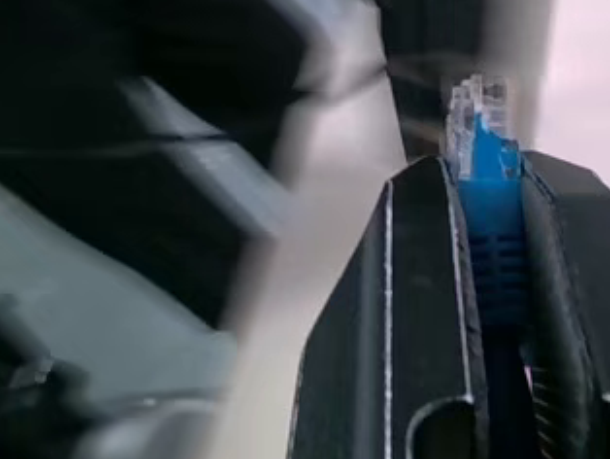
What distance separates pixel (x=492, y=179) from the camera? 8.4 cm.
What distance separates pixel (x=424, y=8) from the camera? 11.9 cm.
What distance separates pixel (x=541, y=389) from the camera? 7.0 cm.
